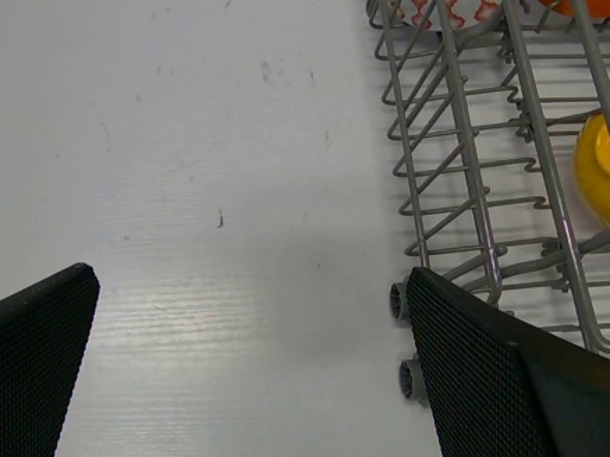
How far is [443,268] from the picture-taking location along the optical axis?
0.413 m

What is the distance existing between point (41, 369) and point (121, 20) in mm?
403

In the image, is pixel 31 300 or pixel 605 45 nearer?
pixel 31 300

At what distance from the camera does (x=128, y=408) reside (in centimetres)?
35.9

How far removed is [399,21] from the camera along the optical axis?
0.454m

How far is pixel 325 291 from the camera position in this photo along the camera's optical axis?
0.399 metres

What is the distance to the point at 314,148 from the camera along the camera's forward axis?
431 millimetres

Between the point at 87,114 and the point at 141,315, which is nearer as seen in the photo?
the point at 141,315

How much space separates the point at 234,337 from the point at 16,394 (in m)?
0.283

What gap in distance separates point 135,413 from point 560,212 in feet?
0.936

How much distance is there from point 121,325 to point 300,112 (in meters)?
0.213

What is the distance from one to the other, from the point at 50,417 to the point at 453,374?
0.088 meters

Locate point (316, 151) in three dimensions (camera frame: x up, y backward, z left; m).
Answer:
(0.061, -0.431, -0.009)

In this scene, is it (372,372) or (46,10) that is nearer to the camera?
(372,372)

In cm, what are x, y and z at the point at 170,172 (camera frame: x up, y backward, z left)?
(4.3, -41.1, 10.3)

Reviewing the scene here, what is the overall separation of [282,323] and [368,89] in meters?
0.205

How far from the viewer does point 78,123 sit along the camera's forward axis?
0.413m

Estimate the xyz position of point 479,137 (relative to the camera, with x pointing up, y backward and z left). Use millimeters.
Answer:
(74, -446, -140)

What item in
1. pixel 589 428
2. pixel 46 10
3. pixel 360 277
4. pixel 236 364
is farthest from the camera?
pixel 46 10

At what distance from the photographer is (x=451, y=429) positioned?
0.389 feet

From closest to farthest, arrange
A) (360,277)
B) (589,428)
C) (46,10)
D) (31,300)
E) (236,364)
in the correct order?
(589,428)
(31,300)
(236,364)
(360,277)
(46,10)

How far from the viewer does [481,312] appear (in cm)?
11.0

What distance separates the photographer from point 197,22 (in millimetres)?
452
